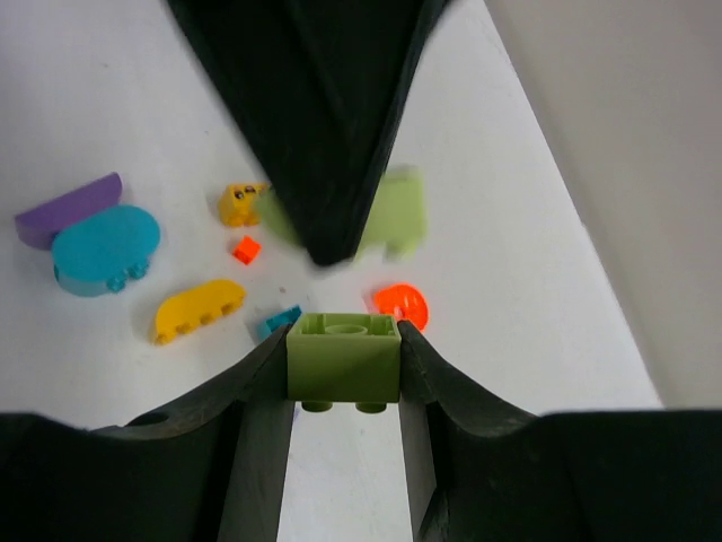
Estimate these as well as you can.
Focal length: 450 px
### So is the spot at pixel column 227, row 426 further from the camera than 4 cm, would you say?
yes

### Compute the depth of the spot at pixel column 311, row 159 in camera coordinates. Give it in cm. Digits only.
11.4

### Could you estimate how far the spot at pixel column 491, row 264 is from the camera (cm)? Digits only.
50.6

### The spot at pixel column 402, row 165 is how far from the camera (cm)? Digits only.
48.0

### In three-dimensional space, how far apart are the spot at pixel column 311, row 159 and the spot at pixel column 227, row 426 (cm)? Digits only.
6.8

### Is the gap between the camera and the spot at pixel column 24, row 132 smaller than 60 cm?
yes

